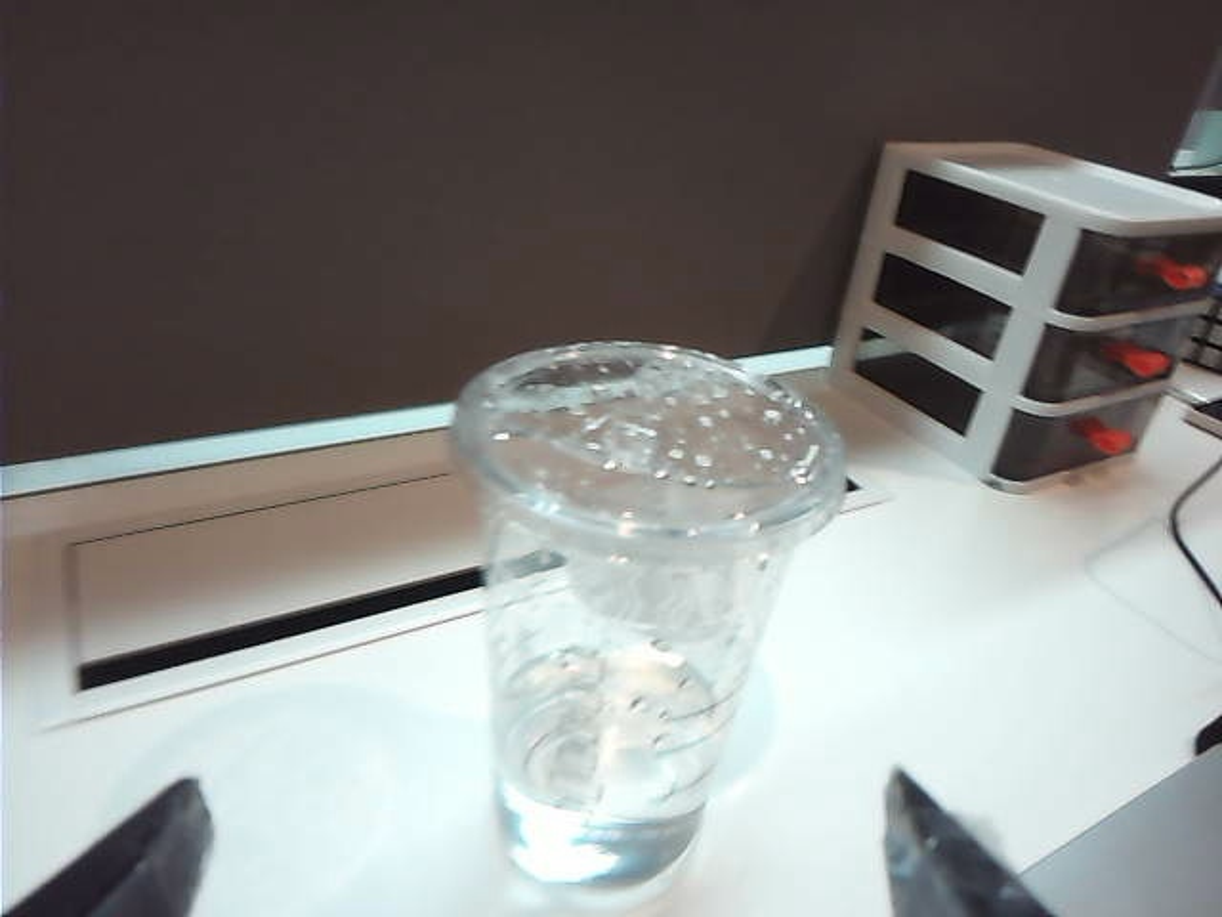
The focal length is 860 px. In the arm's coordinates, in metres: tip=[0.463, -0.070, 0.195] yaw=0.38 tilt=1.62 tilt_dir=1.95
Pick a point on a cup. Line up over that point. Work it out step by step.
Cup: pixel (652, 478)
Going straight down, the gripper lands: below the picture
Offset right in the picture ≈ 0.015 m
Offset up in the picture ≈ 0.104 m
Picture right, in the arm's axes = (cos(yaw), sin(yaw)) = (cos(0.38), sin(0.38)) = (0.929, 0.371)
Picture up, in the arm's axes = (-sin(yaw), cos(yaw)) = (-0.371, 0.929)
Move = offset right × picture right + offset up × picture up = 0.015 × (0.929, 0.371) + 0.104 × (-0.371, 0.929) = (-0.025, 0.102) m
New position = tip + move = (0.463, -0.070) + (-0.025, 0.102) = (0.438, 0.032) m
Distance to move = √((-0.025)² + 0.102²) = 0.105 m
Lined up before the move (within 0.02 m)? 0.105 ≥ 0.02, so no
